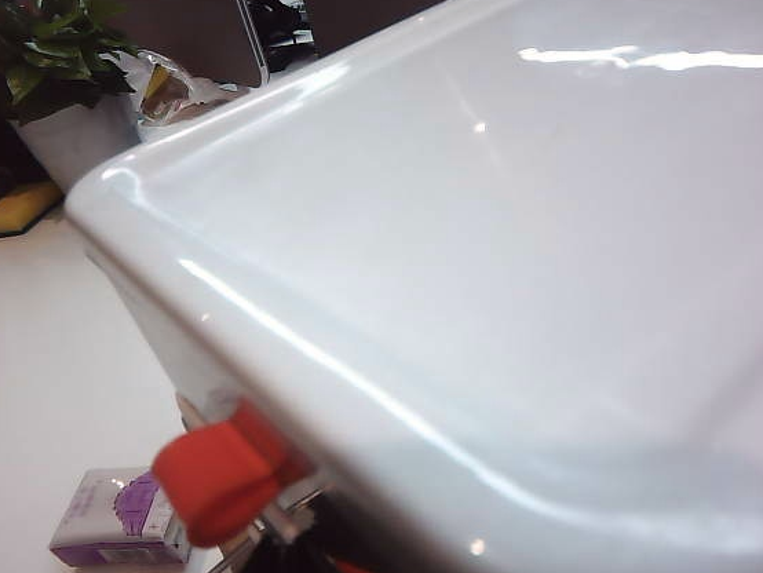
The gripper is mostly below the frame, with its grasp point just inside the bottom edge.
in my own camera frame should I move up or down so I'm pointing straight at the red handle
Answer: up
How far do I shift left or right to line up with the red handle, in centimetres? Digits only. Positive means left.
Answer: 0.8
